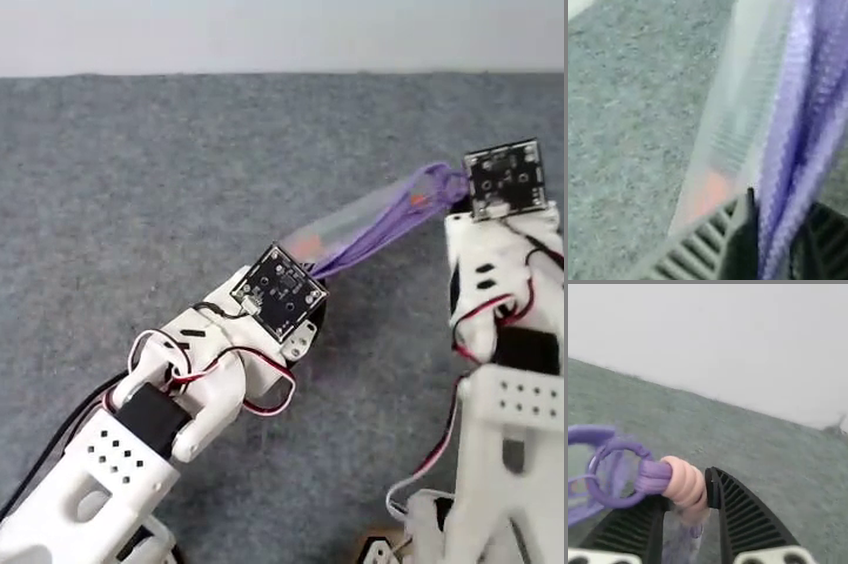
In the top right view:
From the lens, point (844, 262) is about 10.6 cm away.
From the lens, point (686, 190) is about 33.4 cm away.
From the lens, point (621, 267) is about 31.7 cm away.
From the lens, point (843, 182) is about 30.2 cm away.
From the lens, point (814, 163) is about 11.6 cm away.
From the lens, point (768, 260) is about 12.3 cm away.
